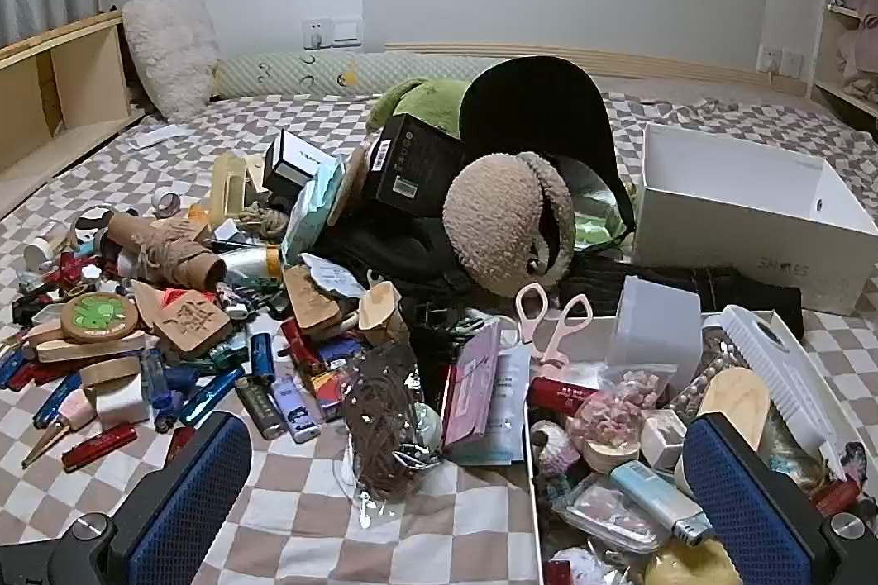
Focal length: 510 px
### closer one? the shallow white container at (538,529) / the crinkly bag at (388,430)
shallow white container

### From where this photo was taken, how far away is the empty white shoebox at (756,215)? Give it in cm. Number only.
49

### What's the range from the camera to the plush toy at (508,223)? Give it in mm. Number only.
499

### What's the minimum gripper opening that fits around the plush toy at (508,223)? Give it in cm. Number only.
14

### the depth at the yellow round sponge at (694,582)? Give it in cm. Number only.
22

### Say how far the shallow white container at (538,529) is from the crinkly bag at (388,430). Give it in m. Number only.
0.14

